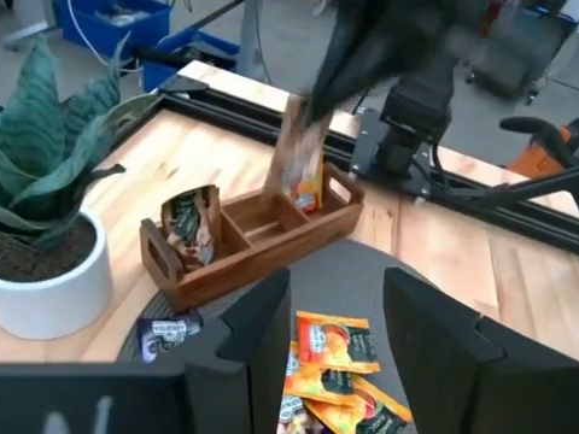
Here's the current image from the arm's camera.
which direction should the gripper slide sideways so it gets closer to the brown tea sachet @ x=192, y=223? left
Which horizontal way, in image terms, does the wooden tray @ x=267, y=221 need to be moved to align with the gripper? right
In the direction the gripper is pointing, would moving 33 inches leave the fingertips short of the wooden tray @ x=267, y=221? no
